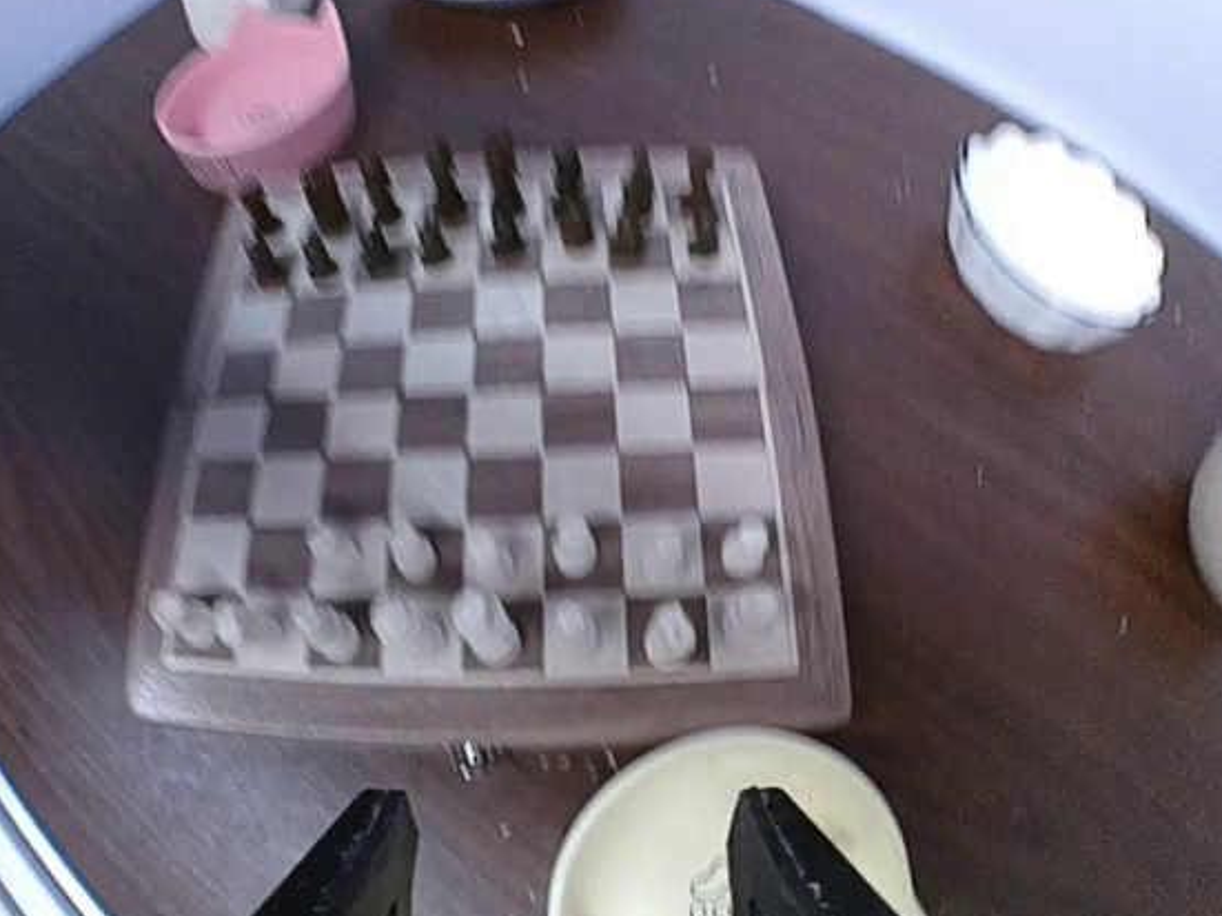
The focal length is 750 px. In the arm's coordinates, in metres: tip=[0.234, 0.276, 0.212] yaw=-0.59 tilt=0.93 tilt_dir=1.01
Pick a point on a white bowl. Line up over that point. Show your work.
White bowl: at (1058, 251)
Spot straight below the gripper: (587, 823)
Offset right in the image ≈ 0.287 m
Offset up in the image ≈ 0.272 m
Image right, in the arm's axes = (cos(yaw), sin(yaw)) = (cos(-0.59), sin(-0.59)) = (0.831, -0.556)
Image up, in the arm's axes = (-sin(yaw), cos(yaw)) = (0.556, 0.831)
Move = offset right × image right + offset up × image up = 0.287 × (0.831, -0.556) + 0.272 × (0.556, 0.831) = (0.390, 0.066) m
New position = tip + move = (0.234, 0.276) + (0.390, 0.066) = (0.624, 0.342) m
Length of the move = √(0.390² + 0.066²) = 0.396 m
Already lined up (within 0.02 m)? 0.396 ≥ 0.02, so no
